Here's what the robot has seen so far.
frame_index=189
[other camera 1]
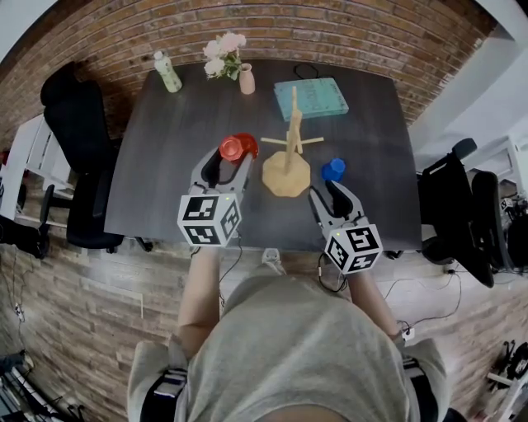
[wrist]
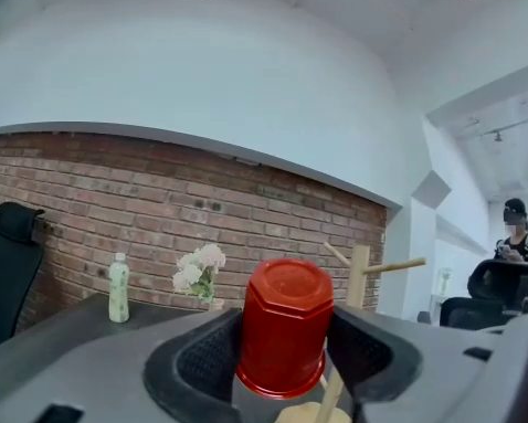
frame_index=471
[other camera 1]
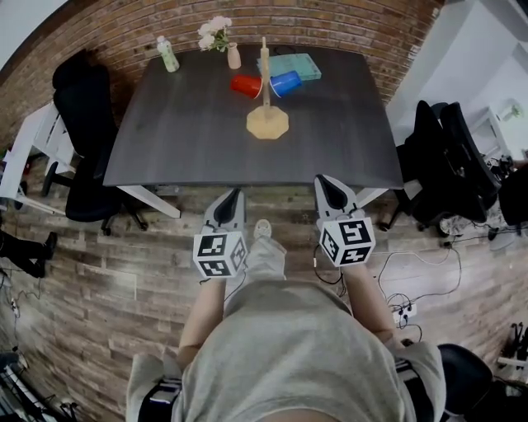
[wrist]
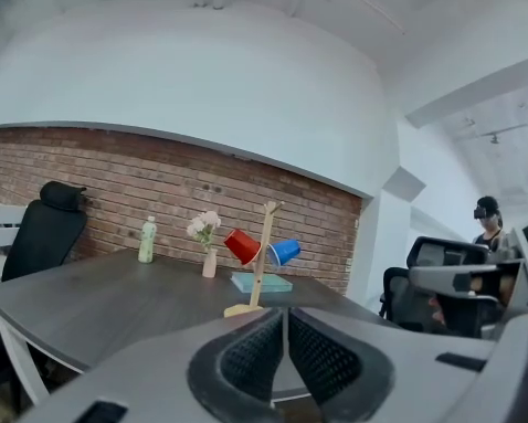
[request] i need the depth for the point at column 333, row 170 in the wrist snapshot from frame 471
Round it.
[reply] 1.01m.
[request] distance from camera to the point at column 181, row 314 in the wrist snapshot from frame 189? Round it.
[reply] 0.55m.
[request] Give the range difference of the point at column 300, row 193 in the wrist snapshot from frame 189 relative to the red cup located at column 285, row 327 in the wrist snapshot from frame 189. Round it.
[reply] 0.74m.
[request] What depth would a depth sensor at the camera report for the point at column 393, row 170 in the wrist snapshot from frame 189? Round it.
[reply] 0.86m.
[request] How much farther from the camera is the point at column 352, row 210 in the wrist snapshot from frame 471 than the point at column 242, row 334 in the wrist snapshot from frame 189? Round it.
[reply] 1.09m.
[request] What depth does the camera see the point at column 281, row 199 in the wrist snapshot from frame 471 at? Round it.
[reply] 1.06m.
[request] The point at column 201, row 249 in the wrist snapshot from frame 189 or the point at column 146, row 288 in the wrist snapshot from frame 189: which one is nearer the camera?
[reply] The point at column 201, row 249 in the wrist snapshot from frame 189.
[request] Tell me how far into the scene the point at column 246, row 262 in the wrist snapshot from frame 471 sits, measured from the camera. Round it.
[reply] 0.40m.
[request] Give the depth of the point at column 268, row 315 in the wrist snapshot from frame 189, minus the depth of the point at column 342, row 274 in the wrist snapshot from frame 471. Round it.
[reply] -1.04m.
